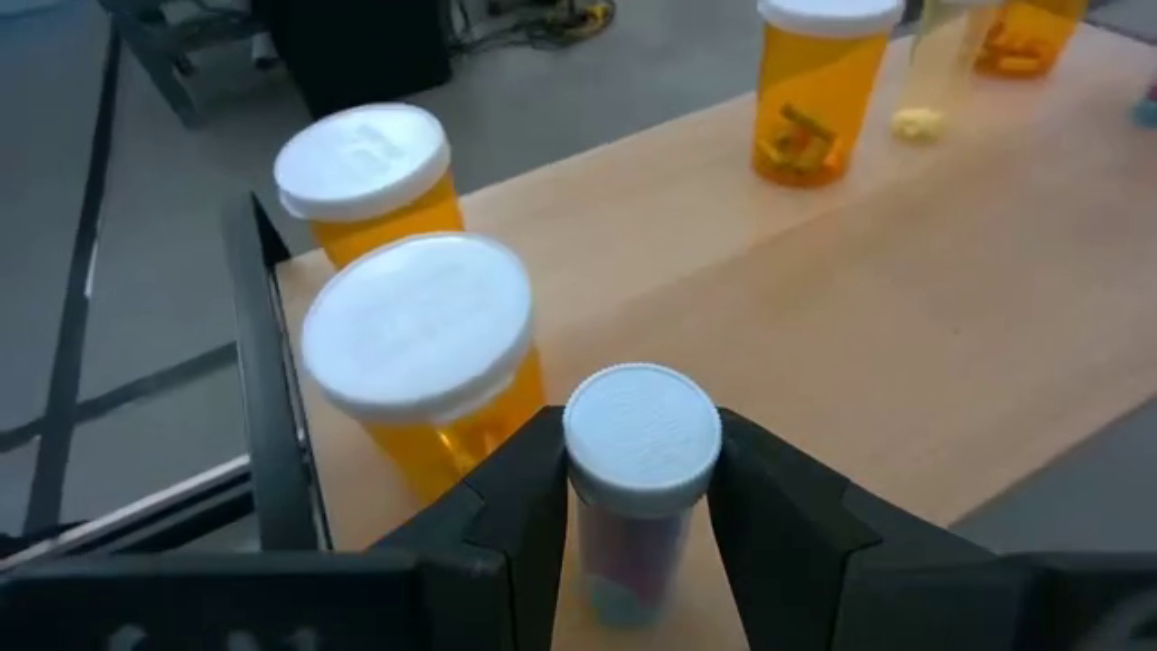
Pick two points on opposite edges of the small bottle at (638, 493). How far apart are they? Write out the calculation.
True size ≈ 2.0 cm
Opposite edges: (582, 502), (709, 483)
Apparent size = √((709 − 582)² + (502 − 483)²) = 128 px
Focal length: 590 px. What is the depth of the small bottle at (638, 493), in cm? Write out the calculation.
Depth = focal length × true size ÷ apparent size = 590 × 2.0 ÷ 128 = 9.2 cm
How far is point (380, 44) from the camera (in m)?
2.20
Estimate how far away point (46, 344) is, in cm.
164.9
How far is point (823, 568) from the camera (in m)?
0.06
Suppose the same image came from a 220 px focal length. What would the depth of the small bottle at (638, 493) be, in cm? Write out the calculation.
Depth = focal length × true size ÷ apparent size = 220 × 2.0 ÷ 128 = 3.4 cm
